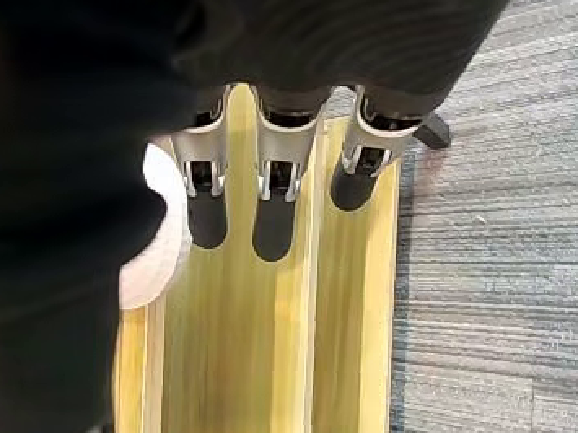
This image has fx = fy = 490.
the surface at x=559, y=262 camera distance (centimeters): 54
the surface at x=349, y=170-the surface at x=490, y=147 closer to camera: surface at x=349, y=170
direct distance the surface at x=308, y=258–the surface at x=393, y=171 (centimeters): 19
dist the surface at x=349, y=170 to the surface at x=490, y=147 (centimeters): 48
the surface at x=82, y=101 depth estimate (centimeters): 5
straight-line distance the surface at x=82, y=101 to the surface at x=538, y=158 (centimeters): 59
